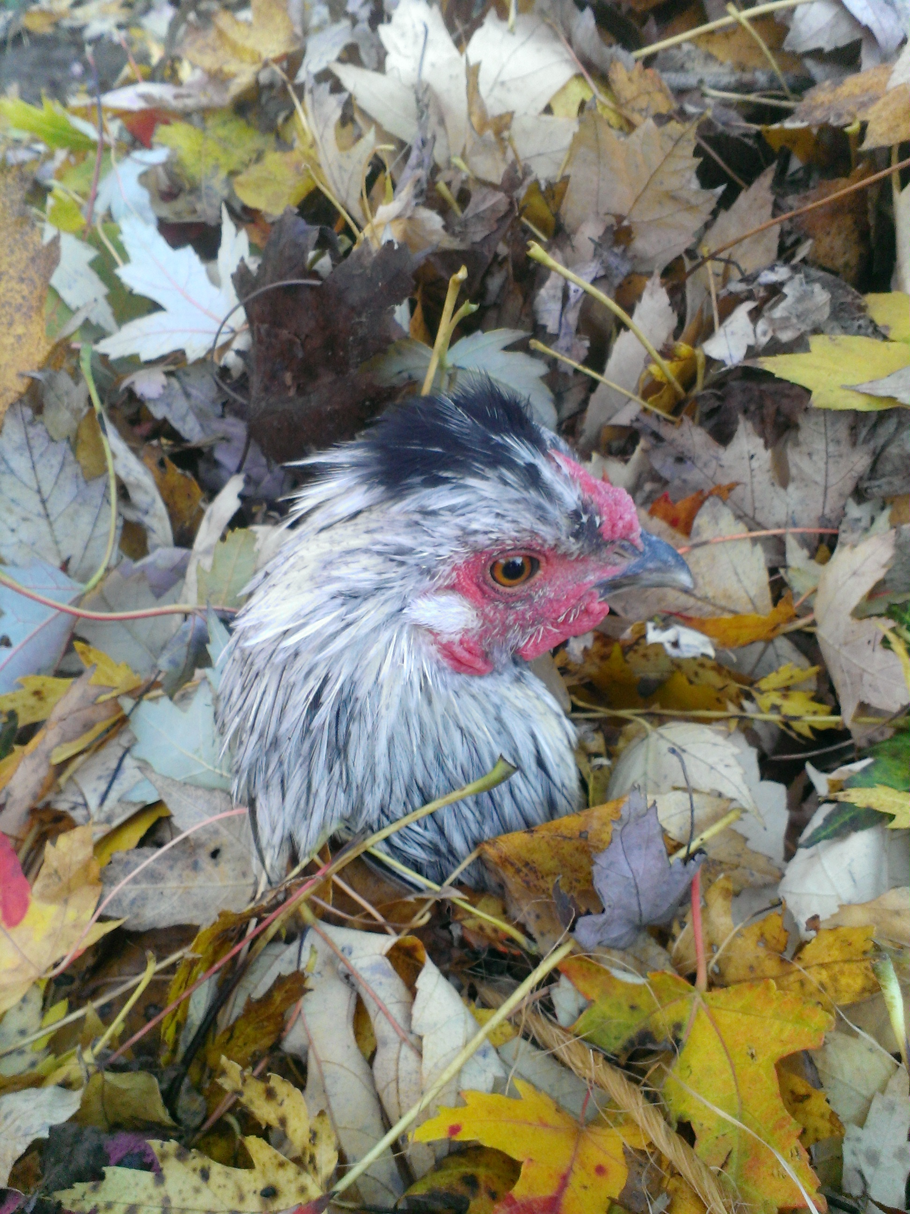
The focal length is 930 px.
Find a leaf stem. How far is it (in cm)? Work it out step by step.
Position in the image: (455, 1067)
Edges: (334, 1196), (572, 941)
Size in the image = sqrt((572 - 334)**2 + (1196 - 941)**2) = 349 px
Actual size ~ 6.5 cm
Depth = focal length * actual size / size in the image = 930 * 6.5 / 349 = 17.3 cm
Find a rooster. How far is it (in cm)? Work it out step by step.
Position in the image: (426, 630)
Edges: (273, 874), (539, 426)
Size in the image = sqrt((539 - 273)**2 + (874 - 426)**2) = 521 px
Actual size ~ 11.3 cm
Depth = focal length * actual size / size in the image = 930 * 11.3 / 521 = 20.2 cm
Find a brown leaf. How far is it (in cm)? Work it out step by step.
Position in the image: (317, 340)
Edges: (292, 456), (317, 231)
Size in the image = sqrt((317 - 292)**2 + (456 - 231)**2) = 226 px
Actual size ~ 5.9 cm
Depth = focal length * actual size / size in the image = 930 * 5.9 / 226 = 24.3 cm
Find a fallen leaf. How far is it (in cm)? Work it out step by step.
Position in the image: (759, 469)
Edges: (648, 425), (862, 476)
Size in the image = sqrt((862 - 648)**2 + (476 - 425)**2) = 220 px
Actual size ~ 5.5 cm
Depth = focal length * actual size / size in the image = 930 * 5.5 / 220 = 23.2 cm
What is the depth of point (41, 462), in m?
0.24
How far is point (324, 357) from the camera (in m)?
0.24
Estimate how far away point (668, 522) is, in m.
0.24
